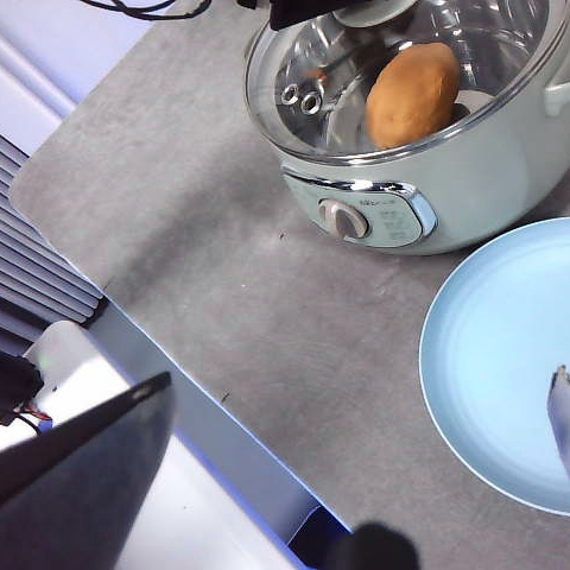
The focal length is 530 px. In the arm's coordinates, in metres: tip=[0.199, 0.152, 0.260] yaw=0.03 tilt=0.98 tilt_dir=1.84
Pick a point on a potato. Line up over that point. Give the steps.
Potato: pixel (413, 93)
Where the gripper would land: (491, 533)
Error right in the image ≈ -0.010 m
Error up in the image ≈ 0.282 m
Image right, in the arm's axes = (cos(yaw), sin(yaw)) = (cos(0.03), sin(0.03)) = (1.000, 0.030)
Image up, in the arm's axes = (-sin(yaw), cos(yaw)) = (-0.030, 1.000)
Move = error right × image right + error up × image up = -0.010 × (1.000, 0.030) + 0.282 × (-0.030, 1.000) = (-0.018, 0.282) m
Target = tip + move = (0.199, 0.152) + (-0.018, 0.282) = (0.181, 0.434) m
Length of the move = √((-0.018)² + 0.282²) = 0.283 m
Already lined up (within 0.02 m)? 0.283 ≥ 0.02, so no
